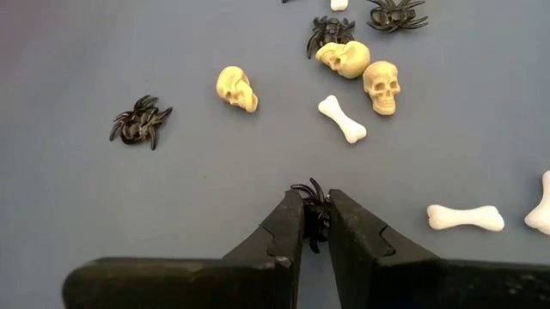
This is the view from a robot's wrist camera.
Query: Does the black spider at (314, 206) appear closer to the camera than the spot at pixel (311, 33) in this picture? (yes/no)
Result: Yes.
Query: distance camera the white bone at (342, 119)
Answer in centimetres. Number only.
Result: 12.4
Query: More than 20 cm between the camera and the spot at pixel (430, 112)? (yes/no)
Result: No.
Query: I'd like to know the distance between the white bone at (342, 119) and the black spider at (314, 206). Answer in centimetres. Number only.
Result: 4.1
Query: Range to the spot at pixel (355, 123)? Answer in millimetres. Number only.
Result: 123
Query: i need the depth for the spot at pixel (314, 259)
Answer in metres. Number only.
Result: 0.106
